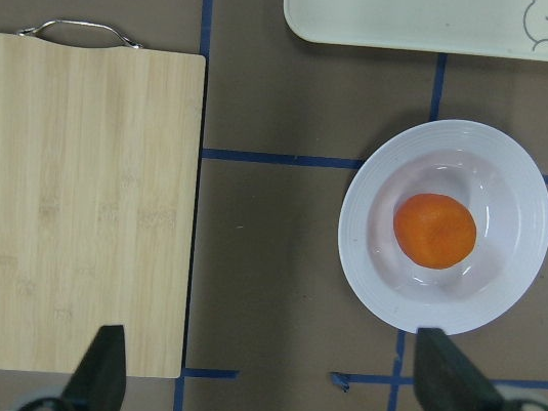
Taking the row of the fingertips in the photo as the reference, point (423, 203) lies above it.
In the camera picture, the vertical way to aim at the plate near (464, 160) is up.
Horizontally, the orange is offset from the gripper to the right.
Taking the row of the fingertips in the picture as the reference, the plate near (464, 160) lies above it.
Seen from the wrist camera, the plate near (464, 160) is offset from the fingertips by 23cm right.
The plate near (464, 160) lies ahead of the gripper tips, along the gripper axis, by 33cm.
